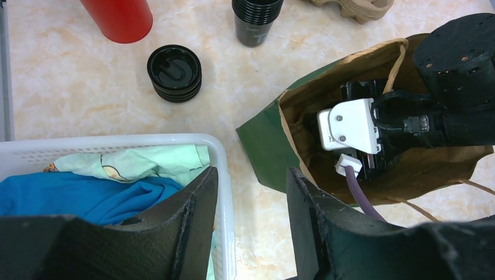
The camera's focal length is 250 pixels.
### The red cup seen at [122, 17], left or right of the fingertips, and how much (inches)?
Left by 9.0 in.

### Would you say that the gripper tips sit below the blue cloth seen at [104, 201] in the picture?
Nope.

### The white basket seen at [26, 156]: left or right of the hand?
Left.

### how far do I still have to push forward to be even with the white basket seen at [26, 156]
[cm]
12.7 cm.

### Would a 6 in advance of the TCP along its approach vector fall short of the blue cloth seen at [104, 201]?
Nope.

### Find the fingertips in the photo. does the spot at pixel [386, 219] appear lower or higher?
Lower.

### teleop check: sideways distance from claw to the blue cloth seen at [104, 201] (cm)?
Left by 20.9 cm.

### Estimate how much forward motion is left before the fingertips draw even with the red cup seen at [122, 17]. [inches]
14.4 in.

